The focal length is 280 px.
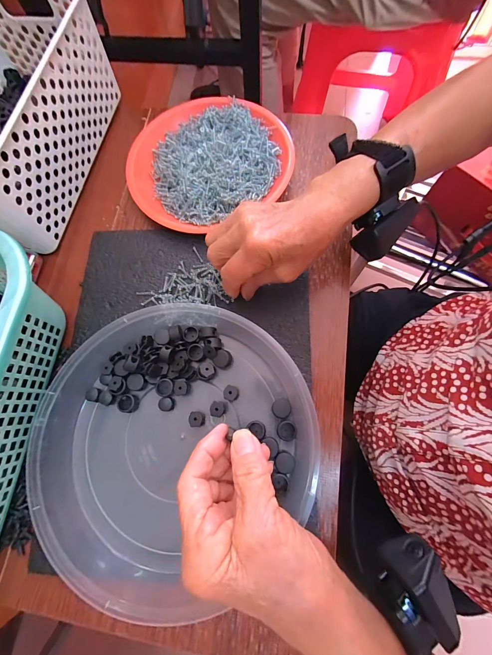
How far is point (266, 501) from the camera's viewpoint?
0.161 meters

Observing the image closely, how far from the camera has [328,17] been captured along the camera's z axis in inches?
20.51

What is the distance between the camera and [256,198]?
1.049ft

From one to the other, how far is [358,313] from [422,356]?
0.107 m

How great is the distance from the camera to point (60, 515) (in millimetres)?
243

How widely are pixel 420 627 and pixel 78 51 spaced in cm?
57.8

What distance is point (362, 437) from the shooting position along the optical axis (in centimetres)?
35.7

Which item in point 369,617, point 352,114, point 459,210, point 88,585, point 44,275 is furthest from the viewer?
point 352,114

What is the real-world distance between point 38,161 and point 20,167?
0.025m

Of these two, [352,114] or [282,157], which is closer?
[282,157]

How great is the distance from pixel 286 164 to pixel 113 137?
0.252 m

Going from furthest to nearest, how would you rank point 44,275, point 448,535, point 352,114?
point 352,114
point 44,275
point 448,535

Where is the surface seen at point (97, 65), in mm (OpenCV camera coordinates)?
(-179, -316, 341)

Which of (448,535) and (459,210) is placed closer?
(448,535)

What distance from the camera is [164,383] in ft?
0.892

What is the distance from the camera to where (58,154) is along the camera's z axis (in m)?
0.307

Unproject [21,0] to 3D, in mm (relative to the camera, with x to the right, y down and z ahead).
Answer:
(-263, -383, 332)

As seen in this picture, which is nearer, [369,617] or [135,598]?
[369,617]

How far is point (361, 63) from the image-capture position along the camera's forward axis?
0.842 m

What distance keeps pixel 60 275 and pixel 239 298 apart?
21.7 cm

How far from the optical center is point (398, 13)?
1.553ft

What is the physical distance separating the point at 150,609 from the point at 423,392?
29.1 centimetres

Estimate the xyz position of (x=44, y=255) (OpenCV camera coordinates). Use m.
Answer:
(-0.239, -0.085, 0.336)
